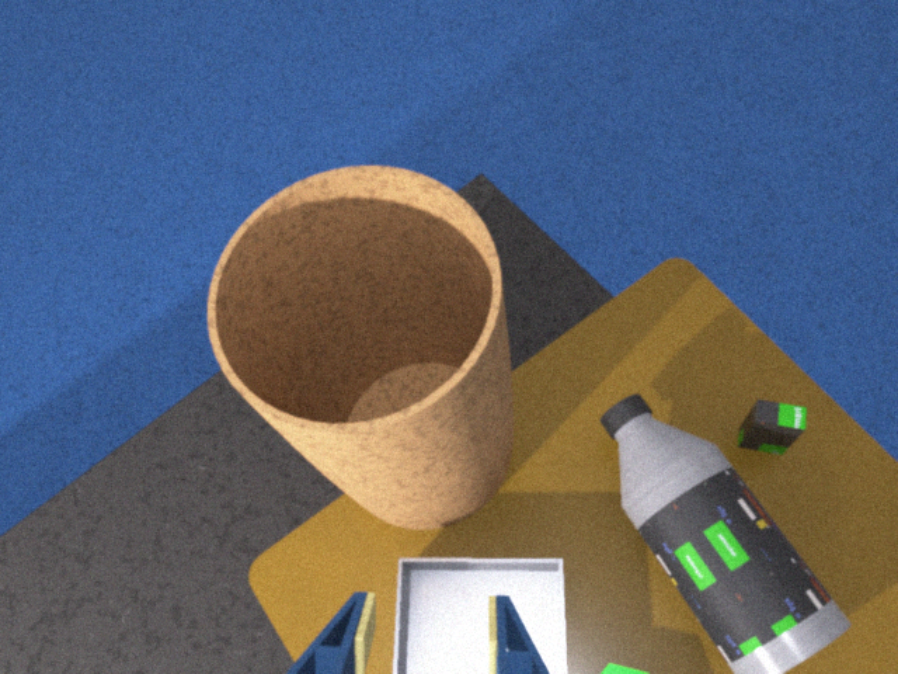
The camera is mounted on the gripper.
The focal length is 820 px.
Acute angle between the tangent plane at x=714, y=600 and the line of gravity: 41 deg
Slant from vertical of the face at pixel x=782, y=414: 90 deg
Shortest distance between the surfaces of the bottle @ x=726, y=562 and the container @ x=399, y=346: 0.053 metres
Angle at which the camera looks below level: 65 deg
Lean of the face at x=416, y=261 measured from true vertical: 1 deg
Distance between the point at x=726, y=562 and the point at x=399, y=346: 0.238 metres
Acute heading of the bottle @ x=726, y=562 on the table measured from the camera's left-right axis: 60 deg
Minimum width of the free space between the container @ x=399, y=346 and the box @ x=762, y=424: 0.140 metres
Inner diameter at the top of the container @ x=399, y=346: 0.120 metres
